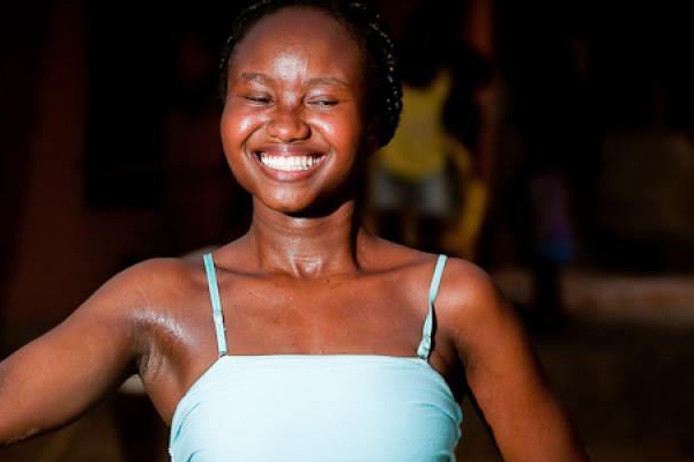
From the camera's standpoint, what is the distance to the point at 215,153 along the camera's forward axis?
1464 cm

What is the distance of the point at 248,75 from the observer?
132 inches

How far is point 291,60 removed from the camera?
3.33 meters

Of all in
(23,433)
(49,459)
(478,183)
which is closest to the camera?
(23,433)

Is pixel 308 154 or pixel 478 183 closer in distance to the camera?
pixel 308 154

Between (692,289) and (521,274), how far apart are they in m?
1.61

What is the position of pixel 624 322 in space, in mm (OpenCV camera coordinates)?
(2091, 693, 16904)

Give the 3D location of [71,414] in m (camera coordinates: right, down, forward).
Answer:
(-0.40, 0.26, 3.20)

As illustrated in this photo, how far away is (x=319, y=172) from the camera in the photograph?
3.37 metres

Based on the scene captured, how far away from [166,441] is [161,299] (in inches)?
306

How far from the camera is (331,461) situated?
309 centimetres

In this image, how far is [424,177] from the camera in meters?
12.9

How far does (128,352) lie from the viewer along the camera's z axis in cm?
326

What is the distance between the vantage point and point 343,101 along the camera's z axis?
3367 mm

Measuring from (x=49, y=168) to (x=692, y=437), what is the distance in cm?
435

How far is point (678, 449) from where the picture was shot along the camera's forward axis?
1242cm

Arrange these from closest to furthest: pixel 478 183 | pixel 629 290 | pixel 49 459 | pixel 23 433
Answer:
pixel 23 433
pixel 49 459
pixel 478 183
pixel 629 290

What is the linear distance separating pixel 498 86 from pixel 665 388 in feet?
24.9

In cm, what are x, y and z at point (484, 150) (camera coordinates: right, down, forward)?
(104, -61, 1696)

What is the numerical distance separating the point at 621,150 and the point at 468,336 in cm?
1972

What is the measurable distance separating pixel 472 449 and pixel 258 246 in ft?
27.9

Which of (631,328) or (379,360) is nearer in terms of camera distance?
(379,360)

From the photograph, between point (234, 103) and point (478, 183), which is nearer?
point (234, 103)
